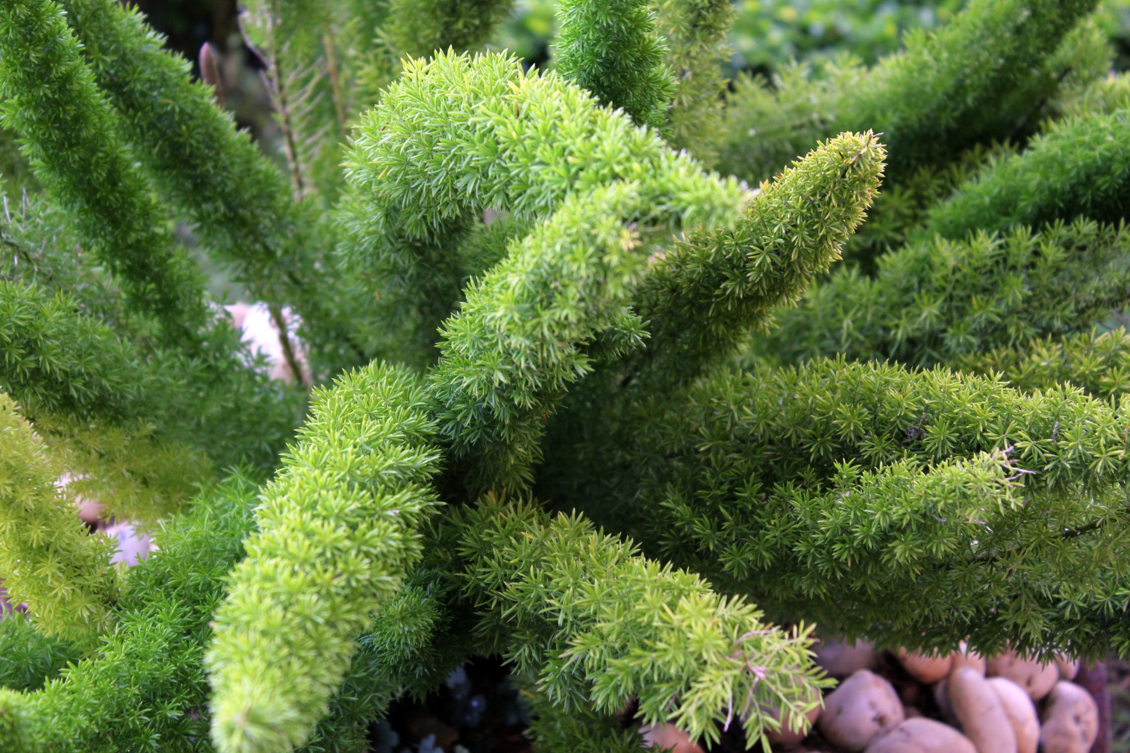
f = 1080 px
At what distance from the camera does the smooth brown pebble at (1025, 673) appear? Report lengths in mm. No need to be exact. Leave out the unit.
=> 621
